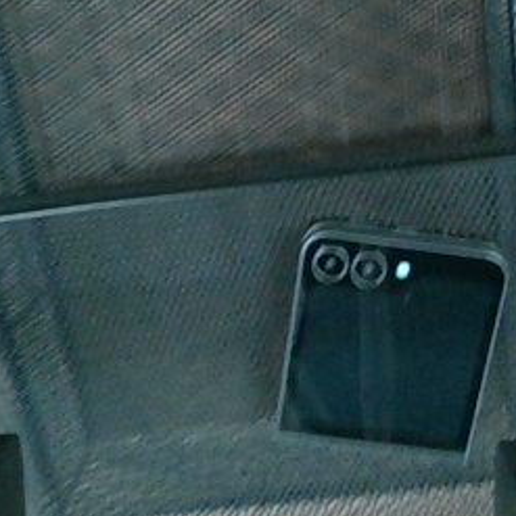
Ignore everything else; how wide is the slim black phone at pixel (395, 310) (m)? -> Looks like 0.070m.
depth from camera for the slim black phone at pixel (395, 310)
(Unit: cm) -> Its depth is about 28.0cm.
